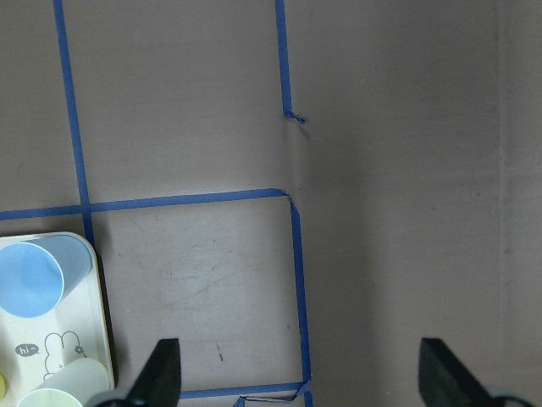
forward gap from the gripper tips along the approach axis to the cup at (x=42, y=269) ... 28.4 cm
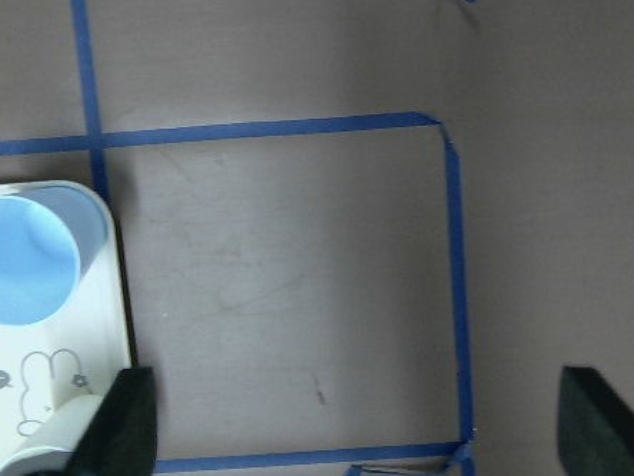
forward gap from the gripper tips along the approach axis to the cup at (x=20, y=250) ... 27.5 cm
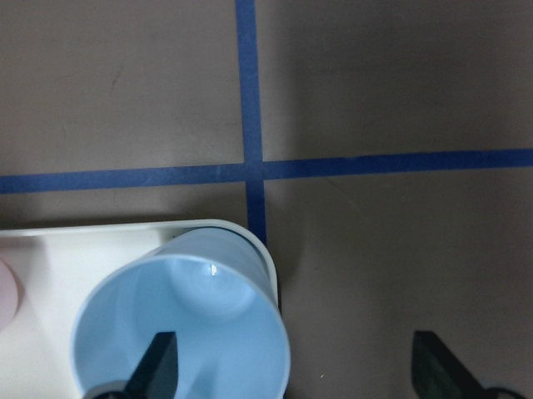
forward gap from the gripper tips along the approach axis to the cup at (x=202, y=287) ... 5.8 cm
